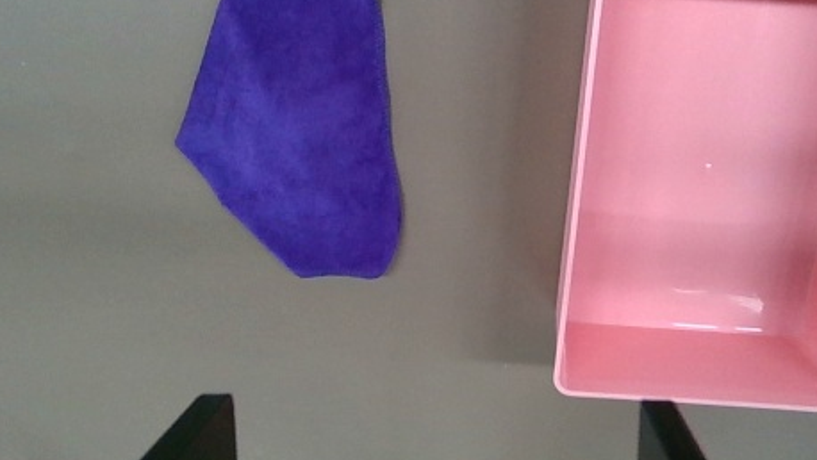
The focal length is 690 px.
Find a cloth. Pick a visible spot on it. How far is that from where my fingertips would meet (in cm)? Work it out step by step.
Where the fingertips would meet: pixel (444, 412), depth ≈ 16.4 cm
Cloth: pixel (302, 122), depth ≈ 55.9 cm
Ahead = object depth - fingertip depth = 55.9 - 16.4 = 39.5 cm
Right of the fingertips ≈ -14.1 cm
Down from the fingertips ≈ -9.2 cm
Straight-line distance = sqrt(ahead^2 + right^2 + down^2) = sqrt(39.5^2 + (-14.1)^2 + (-9.2)^2) = 42.9 cm
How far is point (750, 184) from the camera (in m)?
0.57
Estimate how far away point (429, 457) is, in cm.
65.6
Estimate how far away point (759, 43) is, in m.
0.55
